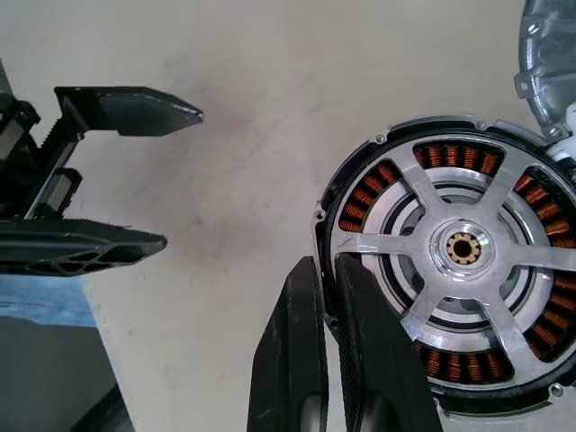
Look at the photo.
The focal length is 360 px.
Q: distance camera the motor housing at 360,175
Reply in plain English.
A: 0.101 m.
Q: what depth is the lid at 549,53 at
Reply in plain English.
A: Depth: 0.096 m.
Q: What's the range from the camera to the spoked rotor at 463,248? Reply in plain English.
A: Somewhere near 0.093 m.
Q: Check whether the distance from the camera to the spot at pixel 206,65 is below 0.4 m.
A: Yep
